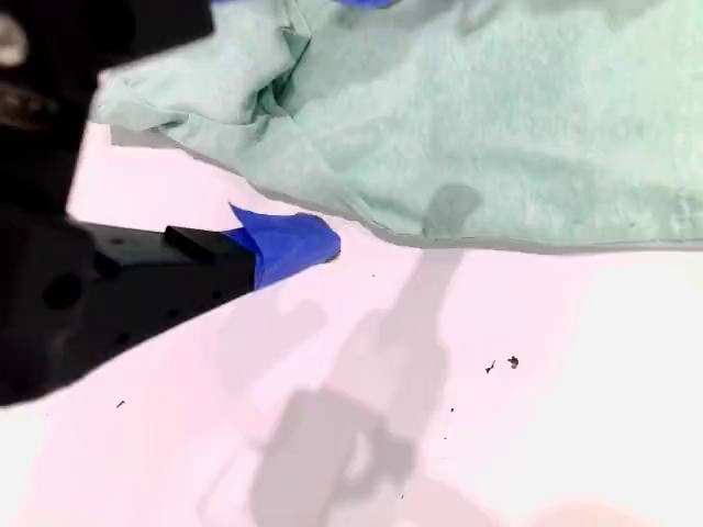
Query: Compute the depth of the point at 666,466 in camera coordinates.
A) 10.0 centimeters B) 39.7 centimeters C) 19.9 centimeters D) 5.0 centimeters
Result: A
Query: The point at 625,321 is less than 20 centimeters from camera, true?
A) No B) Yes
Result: B
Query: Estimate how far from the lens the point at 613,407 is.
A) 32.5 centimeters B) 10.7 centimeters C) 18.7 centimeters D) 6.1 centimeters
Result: B
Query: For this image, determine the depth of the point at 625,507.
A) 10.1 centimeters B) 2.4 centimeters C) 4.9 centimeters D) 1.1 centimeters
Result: A
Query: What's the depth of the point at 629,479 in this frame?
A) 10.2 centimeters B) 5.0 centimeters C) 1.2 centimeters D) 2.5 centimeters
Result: A
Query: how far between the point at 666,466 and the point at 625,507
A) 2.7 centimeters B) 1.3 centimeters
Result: B
